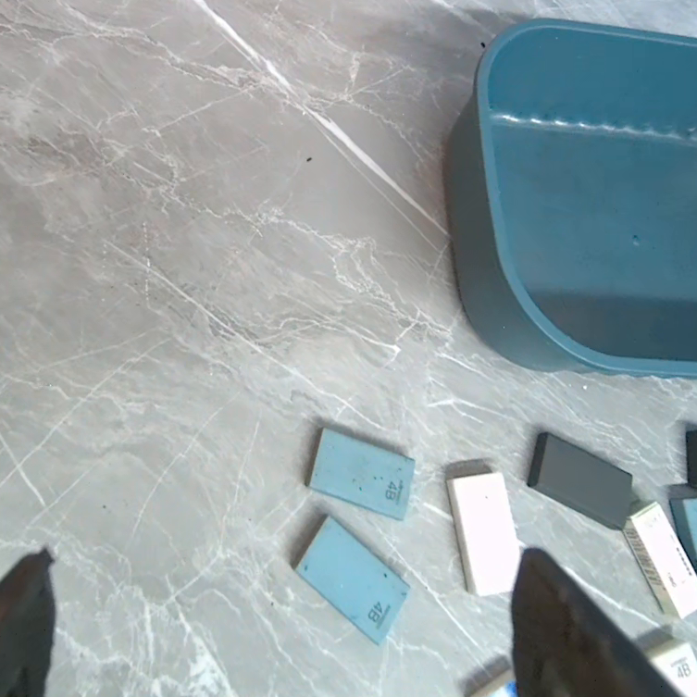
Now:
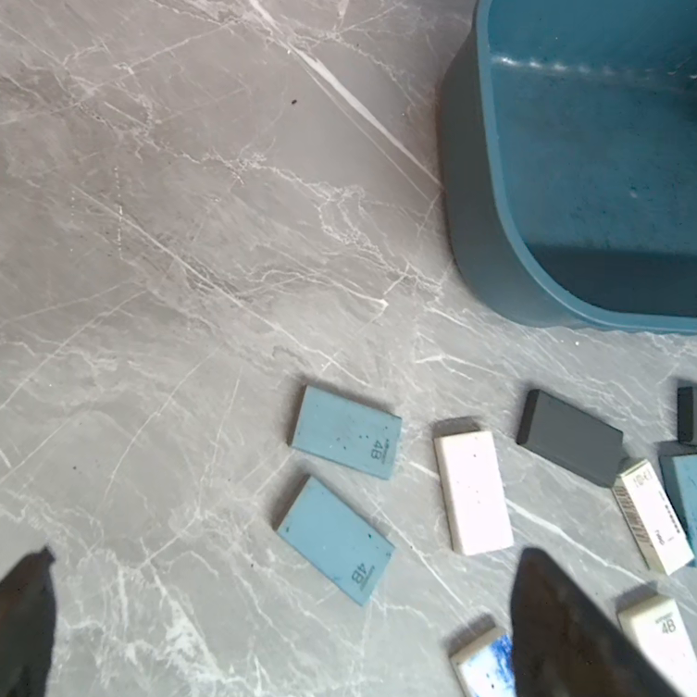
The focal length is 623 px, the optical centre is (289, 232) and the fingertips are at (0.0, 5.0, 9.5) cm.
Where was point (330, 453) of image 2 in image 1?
[346, 494]
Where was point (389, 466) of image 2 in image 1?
[403, 507]
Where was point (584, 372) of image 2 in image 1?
[593, 416]
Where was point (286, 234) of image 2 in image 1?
[302, 284]
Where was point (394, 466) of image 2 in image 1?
[408, 507]
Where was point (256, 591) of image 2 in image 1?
[276, 629]
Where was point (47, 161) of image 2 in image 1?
[81, 217]
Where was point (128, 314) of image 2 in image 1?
[155, 360]
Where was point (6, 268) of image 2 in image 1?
[42, 317]
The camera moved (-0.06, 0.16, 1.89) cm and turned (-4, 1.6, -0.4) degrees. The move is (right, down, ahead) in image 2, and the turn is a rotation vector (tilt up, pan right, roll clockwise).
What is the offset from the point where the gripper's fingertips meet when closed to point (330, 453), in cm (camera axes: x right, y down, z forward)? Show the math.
In image 1: (346, 494)
Lens distortion: small, but non-square pixels can throw off triangulation
Depth by eye ≈ 25.4 cm
Right of the camera ≈ 1.7 cm
Down from the camera ≈ 8.4 cm
From the fingertips = (right, down, depth) − fingertips = (1.7, 8.4, 25.4) − (0.0, 5.0, 9.5) = (1.7, 3.4, 15.9) cm
If I closed now, would that point be between the fingertips? no
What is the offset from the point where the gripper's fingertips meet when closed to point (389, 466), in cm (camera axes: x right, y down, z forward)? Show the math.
In image 1: (403, 507)
Lens distortion: small, but non-square pixels can throw off triangulation
Depth by eye ≈ 25.8 cm
Right of the camera ≈ 4.2 cm
Down from the camera ≈ 9.1 cm
From the fingertips = (right, down, depth) − fingertips = (4.2, 9.1, 25.8) − (0.0, 5.0, 9.5) = (4.2, 4.1, 16.3) cm
If I closed now, would that point be between the fingertips? no
